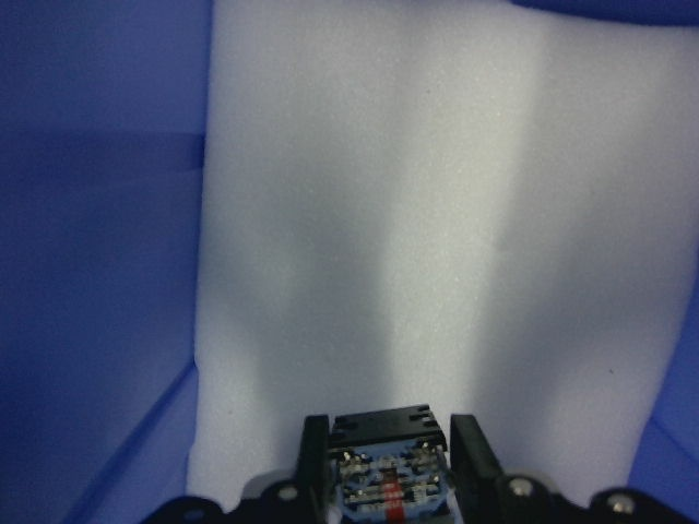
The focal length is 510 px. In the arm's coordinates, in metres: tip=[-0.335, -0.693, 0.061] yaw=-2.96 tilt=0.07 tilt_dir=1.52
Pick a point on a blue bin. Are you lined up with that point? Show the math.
Blue bin: pixel (98, 274)
Going straight down, the gripper lands at: (389, 446)
Error right in the picture ≈ -0.068 m
Error up in the picture ≈ 0.063 m
Picture right, in the arm's axes = (cos(yaw), sin(yaw)) = (cos(-2.96), sin(-2.96)) = (-0.984, -0.181)
Picture up, in the arm's axes = (-sin(yaw), cos(yaw)) = (0.181, -0.984)
Move = error right × picture right + error up × picture up = -0.068 × (-0.984, -0.181) + 0.063 × (0.181, -0.984) = (0.078, -0.050) m
Goal = tip + move = (-0.335, -0.693) + (0.078, -0.050) = (-0.257, -0.743) m
Length of the move = √(0.078² + (-0.050)²) = 0.093 m
Lined up (within 0.02 m)? 0.093 ≥ 0.02, so no
